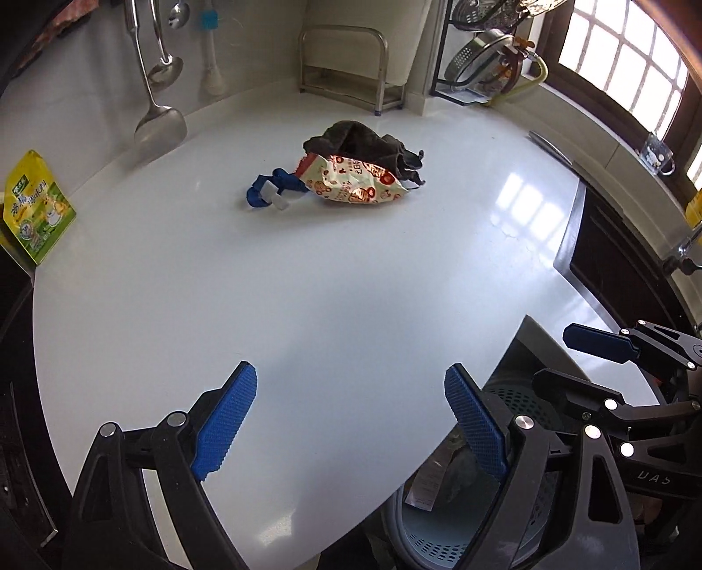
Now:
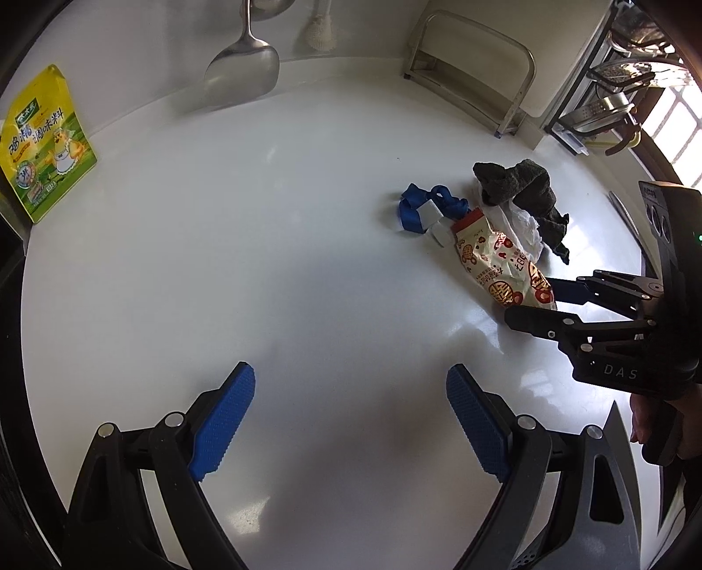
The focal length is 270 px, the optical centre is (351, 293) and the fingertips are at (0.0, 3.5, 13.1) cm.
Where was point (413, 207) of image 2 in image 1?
[258, 191]
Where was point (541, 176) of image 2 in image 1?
[354, 128]
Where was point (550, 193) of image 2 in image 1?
[385, 139]
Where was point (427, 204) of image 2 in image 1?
[266, 185]
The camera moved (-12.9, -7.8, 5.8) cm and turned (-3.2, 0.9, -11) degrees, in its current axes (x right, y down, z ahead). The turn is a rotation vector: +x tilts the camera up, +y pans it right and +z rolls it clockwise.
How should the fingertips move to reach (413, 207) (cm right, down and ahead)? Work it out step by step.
Match in image 1: (258, 191)
Lens distortion: too large to triangulate
Depth by eye ≈ 19.8 cm
Right of the camera ≈ 4.9 cm
Down from the camera ≈ -6.7 cm
From the fingertips = (right, down, depth) - fingertips = (4.9, -6.7, 19.8) - (0.0, 3.5, 13.1) = (4.9, -10.2, 6.7) cm
Between the fingers? no
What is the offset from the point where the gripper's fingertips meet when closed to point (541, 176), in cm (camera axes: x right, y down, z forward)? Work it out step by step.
Match in image 1: (354, 128)
Lens distortion: too large to triangulate
Depth by eye ≈ 17.6 cm
Right of the camera ≈ 16.7 cm
Down from the camera ≈ -10.3 cm
From the fingertips = (right, down, depth) - fingertips = (16.7, -10.3, 17.6) - (0.0, 3.5, 13.1) = (16.7, -13.8, 4.5) cm
Between the fingers? no
